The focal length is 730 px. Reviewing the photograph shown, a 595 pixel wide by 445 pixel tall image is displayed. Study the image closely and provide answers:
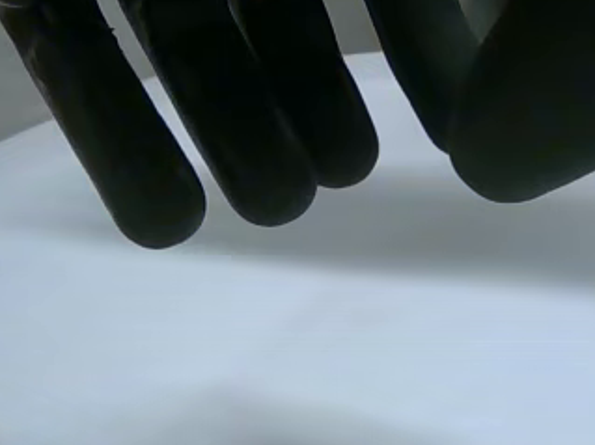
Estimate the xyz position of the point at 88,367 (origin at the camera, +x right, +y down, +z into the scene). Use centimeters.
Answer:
(-8.0, 5.6, 28.8)

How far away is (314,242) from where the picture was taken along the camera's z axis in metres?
0.34

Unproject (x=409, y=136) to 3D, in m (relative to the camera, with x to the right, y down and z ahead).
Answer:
(0.068, -0.052, 0.443)

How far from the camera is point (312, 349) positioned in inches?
10.25

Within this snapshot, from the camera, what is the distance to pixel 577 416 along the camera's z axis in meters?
0.20

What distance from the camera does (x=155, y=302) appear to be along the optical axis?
12.82 inches

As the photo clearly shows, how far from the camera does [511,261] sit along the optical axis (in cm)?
28.1

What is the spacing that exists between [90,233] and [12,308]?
0.08m

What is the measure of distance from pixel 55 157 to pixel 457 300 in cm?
46.5

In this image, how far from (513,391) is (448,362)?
27 millimetres

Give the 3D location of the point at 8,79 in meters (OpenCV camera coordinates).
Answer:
(-0.298, -0.148, 0.780)

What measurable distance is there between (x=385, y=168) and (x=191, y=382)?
19.4 centimetres

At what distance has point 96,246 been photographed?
0.41m

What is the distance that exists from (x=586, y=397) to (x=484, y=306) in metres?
0.06

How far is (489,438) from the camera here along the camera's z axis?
198 mm

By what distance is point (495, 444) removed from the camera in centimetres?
19.5

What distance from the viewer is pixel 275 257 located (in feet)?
1.11

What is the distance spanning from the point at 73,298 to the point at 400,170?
0.18 meters
